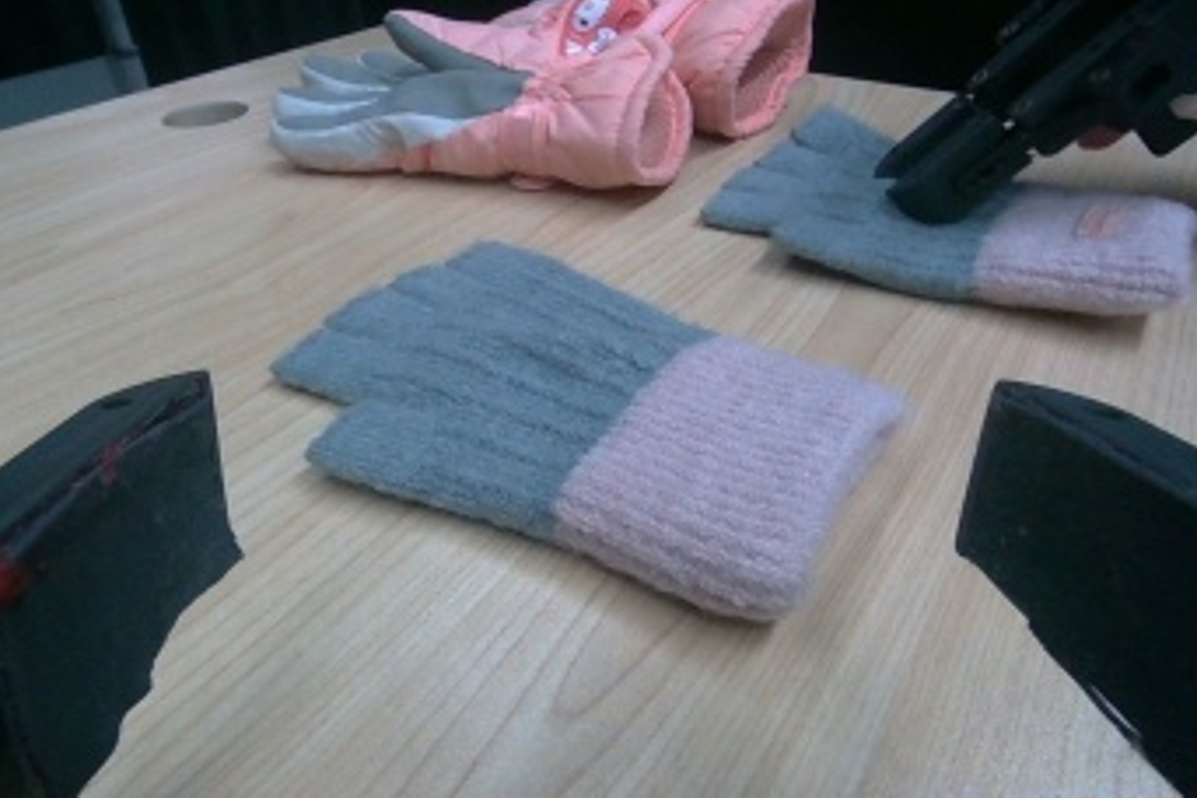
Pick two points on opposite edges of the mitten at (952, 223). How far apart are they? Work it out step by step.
Real span ≈ 15.4 cm
Edge pixels: (748, 168), (1187, 288)
Span in pixels = √((1187 − 748)² + (288 − 168)²) = 455 px
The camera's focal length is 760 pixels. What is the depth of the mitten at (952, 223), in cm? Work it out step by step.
Distance = focal length × real span / span in pixels = 760 × 15.4 / 455 = 25.7 cm
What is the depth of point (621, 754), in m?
0.129
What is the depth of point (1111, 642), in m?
0.073
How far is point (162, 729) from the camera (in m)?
0.136
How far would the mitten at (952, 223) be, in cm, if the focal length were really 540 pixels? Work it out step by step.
Distance = focal length × real span / span in pixels = 540 × 15.4 / 455 = 18.3 cm
